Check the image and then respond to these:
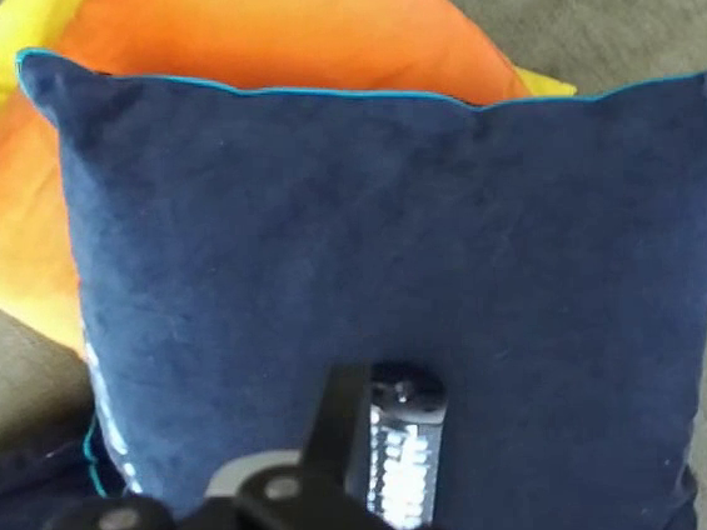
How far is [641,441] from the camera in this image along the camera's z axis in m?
0.530

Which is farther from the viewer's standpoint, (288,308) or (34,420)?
(34,420)

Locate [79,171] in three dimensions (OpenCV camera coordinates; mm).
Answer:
(-143, -49, 505)

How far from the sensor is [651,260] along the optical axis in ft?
1.652

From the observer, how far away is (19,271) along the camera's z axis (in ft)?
2.124

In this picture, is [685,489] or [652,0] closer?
[685,489]

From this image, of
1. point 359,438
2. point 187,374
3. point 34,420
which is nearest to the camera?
point 359,438

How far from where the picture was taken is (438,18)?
2.053ft

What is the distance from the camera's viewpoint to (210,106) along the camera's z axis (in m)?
0.509

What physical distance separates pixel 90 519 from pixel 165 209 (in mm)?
398

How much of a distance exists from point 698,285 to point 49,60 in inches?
15.14

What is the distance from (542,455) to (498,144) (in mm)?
180

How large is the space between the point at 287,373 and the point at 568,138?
8.06 inches

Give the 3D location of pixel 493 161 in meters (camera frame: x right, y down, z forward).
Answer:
(0.078, -0.057, 0.501)

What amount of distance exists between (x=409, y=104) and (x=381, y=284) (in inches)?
4.24

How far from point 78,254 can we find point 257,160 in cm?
12.4

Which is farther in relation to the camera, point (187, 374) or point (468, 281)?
point (187, 374)

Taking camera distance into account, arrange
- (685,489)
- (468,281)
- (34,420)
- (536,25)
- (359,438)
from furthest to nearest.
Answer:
(34,420) → (536,25) → (685,489) → (468,281) → (359,438)

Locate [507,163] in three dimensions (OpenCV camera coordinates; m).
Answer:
(0.085, -0.056, 0.500)

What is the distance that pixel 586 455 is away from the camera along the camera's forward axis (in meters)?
0.523

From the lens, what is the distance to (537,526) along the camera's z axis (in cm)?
54.6

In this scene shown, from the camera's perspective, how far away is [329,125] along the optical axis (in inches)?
19.98

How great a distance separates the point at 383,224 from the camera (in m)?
0.494
